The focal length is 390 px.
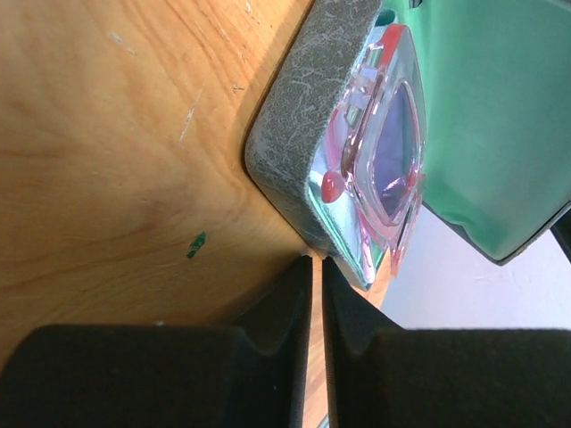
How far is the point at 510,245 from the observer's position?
16.1cm

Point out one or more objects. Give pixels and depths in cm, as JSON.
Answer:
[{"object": "sunglasses", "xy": [385, 152], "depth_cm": 11.3}, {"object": "case", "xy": [287, 134], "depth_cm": 7.6}]

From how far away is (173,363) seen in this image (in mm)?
33

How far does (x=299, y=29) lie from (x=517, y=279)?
0.53 m

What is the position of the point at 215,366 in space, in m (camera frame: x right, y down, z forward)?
(-0.006, 0.013, 0.034)

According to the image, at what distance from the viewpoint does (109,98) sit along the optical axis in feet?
0.17

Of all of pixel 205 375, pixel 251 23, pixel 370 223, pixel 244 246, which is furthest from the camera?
pixel 370 223

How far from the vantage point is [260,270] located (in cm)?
11.2

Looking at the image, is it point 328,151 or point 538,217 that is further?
point 538,217

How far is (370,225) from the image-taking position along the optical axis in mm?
124

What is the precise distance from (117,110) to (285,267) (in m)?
0.09

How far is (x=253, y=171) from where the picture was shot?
0.268 feet

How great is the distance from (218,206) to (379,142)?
0.05 m

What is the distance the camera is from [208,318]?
0.09m

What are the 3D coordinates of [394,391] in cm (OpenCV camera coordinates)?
(0.9, 1.5, 3.1)

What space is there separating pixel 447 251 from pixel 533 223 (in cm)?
41.3

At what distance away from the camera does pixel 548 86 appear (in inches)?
3.67
